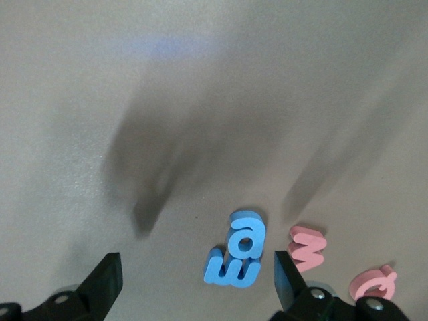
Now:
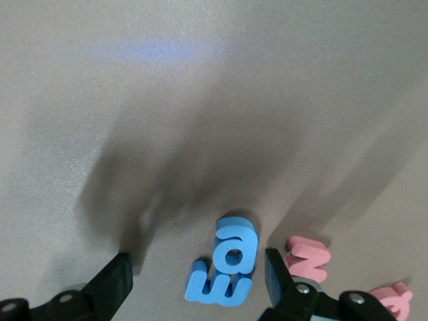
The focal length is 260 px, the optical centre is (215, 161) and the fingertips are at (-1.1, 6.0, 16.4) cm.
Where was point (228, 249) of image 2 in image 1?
[241, 238]
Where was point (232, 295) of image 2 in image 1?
[243, 278]
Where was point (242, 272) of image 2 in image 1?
[252, 257]
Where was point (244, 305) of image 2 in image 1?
[253, 286]
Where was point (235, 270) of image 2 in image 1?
[246, 255]
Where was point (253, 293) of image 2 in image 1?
[261, 275]
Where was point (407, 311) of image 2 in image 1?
[393, 290]
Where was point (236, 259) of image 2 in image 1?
[247, 246]
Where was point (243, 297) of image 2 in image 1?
[252, 279]
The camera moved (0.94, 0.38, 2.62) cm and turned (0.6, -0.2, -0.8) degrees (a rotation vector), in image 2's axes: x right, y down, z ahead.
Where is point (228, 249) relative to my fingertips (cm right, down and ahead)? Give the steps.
Match in image 1: (241, 238)
Lens distortion: small
With the camera's turn undone = (241, 238) rotated by (-0.6, 0.2, 0.8) degrees = (241, 241)
Disparity in x = 241 - 228 = 13 px
Pixels from centre = 241 - 215 = 26 px
Depth = (focal length * move right - pixels from centre * move ahead) / disparity = (260 * 0.94 - 26 * 2.62) / 13 = (244.4 - 68.12) / 13 = 176.28 / 13 = 13.6 cm
Right of the camera = (x - centre x) * depth / focal length = (228 - 215) * 13.6 / 260 = 0.7 cm
Down from the camera = (y - centre y) * depth / focal length = (249 - 161) * 13.6 / 260 = 4.6 cm
From the fingertips = (right, down, depth) - fingertips = (0.7, 4.6, 13.6) - (-1.1, 6.0, 16.4) = (1.8, -1.4, -2.8) cm
Would closing now pinch that exact spot? maybe
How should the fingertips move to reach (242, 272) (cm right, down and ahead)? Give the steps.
Match in image 1: (252, 257)
Lens distortion: small
With the camera's turn undone = (252, 257) rotated by (-0.6, 0.2, 0.8) degrees = (252, 261)
Disparity in y = 261 - 272 = -11 px
Pixels from centre = 261 - 161 = 100 px
Depth = (focal length * move down - pixels from centre * move ahead) / disparity = (260 * 0.38 - 100 * 2.62) / (-11) = (98.8 - 262) / (-11) = -163.2 / (-11) = 14.8 cm
Right of the camera = (x - centre x) * depth / focal length = (242 - 215) * 14.8 / 260 = 1.5 cm
Down from the camera = (y - centre y) * depth / focal length = (272 - 161) * 14.8 / 260 = 6.3 cm
From the fingertips = (right, down, depth) - fingertips = (1.5, 6.3, 14.8) - (-1.1, 6.0, 16.4) = (2.6, 0.3, -1.6) cm
Would closing now pinch that exact spot? maybe
